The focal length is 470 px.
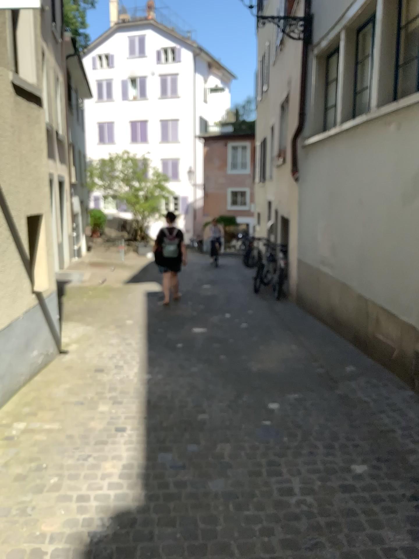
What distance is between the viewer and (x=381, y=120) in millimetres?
4410

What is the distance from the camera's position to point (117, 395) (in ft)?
12.8

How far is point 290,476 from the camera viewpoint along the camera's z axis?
270 cm

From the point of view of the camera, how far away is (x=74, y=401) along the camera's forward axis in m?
3.77

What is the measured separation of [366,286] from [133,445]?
2.97m

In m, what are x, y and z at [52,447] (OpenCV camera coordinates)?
(-1.00, 1.08, 3.00)

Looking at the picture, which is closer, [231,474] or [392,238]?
[231,474]

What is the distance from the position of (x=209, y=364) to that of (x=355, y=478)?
2255 millimetres

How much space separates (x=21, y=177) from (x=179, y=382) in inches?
91.9

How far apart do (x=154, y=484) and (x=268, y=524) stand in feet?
2.18

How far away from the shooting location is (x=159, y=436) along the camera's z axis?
316cm

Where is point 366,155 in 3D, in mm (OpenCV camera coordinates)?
(1553, -1220, 4688)

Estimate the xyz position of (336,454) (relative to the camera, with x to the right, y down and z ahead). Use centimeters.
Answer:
(79, 111, 296)

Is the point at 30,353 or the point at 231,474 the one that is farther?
the point at 30,353

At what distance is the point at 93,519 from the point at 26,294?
2.35 m

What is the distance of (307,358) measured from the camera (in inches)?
194

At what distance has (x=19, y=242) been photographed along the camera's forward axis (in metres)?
4.00

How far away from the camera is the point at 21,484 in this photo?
2584 millimetres

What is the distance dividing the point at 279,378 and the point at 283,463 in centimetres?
156

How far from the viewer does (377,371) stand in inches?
172
